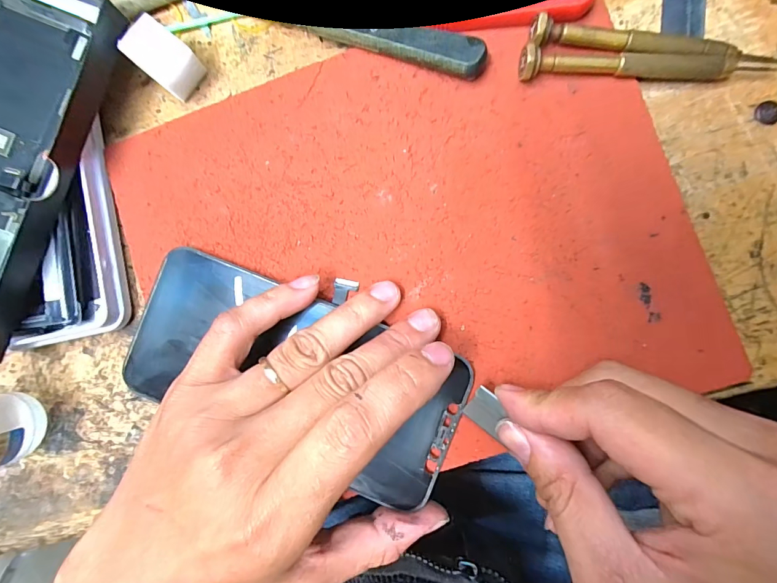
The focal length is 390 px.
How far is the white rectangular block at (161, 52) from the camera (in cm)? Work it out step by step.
Opposite edges: (128, 28), (198, 86)
Actual size ≈ 4.4 cm
Size in pixels = √((198 - 128)² + (86 - 28)²) = 91 px
Depth = focal length × actual size / size in pixels = 390 × 4.4 / 91 = 18.9 cm
